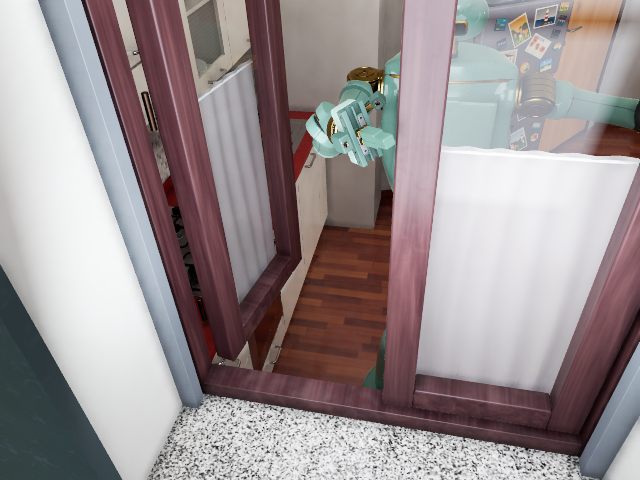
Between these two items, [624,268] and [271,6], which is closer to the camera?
[624,268]

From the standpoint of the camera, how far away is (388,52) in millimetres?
3317

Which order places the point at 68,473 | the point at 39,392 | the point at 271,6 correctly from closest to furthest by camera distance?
the point at 39,392, the point at 68,473, the point at 271,6

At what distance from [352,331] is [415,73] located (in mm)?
2297

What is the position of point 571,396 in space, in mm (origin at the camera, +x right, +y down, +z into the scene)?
(580, 361, 1200)

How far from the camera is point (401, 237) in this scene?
1.02 metres

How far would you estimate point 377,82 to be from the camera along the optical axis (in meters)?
1.50

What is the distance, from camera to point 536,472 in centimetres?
127.0

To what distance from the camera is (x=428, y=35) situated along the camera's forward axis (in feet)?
2.55

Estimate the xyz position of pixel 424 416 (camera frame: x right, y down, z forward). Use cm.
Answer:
(27.0, 45.7, 134.6)

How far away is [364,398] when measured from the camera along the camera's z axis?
1.40 meters

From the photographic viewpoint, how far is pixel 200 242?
1236mm

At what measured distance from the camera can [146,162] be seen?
1.06 meters

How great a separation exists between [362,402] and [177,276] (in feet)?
1.93

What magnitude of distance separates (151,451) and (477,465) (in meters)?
0.81

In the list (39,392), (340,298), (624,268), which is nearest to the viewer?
(39,392)

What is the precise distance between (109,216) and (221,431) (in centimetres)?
68.3

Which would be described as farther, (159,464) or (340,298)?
(340,298)

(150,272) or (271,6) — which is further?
(271,6)

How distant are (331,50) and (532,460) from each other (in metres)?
2.39

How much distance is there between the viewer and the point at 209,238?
1.23 meters

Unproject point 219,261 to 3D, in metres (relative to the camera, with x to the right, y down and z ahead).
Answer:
(-0.251, 0.054, 1.301)

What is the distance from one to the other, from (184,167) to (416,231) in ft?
1.66
